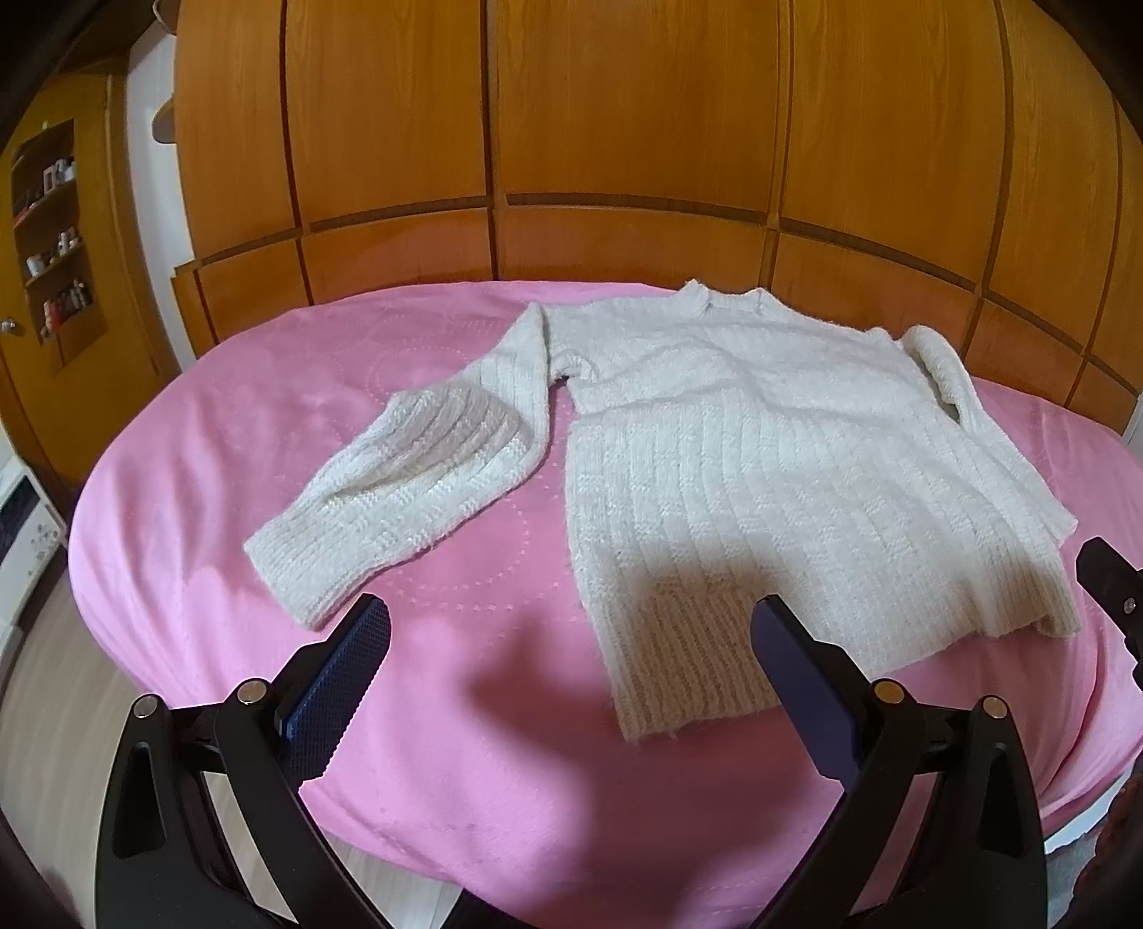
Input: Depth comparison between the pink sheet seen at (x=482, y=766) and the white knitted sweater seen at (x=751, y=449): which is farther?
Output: white knitted sweater
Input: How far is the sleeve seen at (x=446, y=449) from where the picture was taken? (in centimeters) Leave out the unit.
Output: 27.7
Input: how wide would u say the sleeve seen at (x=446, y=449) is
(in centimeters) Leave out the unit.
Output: 8.1
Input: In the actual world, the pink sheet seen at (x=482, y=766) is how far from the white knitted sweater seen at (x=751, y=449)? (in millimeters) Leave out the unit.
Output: 249
